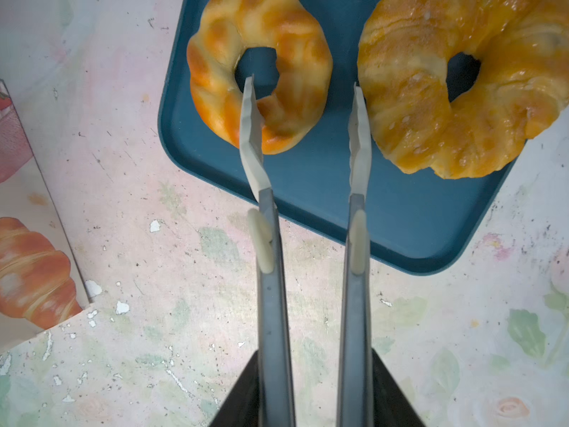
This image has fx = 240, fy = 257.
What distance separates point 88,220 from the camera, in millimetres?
258 mm

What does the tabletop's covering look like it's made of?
Worn, printed plastic or vinyl

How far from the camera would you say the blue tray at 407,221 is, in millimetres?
195 mm

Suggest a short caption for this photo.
Gripper reaching for ring-shaped pastries

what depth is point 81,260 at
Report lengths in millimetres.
267 mm

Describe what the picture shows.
A two-fingered gripper points toward two golden, ring-shaped breads on a blue tray, which sits on a worn, floral-patterned surface with a croissant picture at the left edge.

